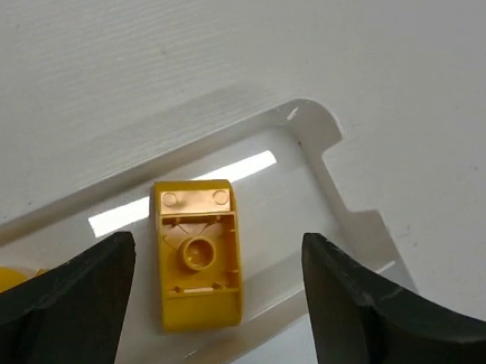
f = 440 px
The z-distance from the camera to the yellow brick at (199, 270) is 0.168 m.
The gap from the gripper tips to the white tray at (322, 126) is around 0.093 m.
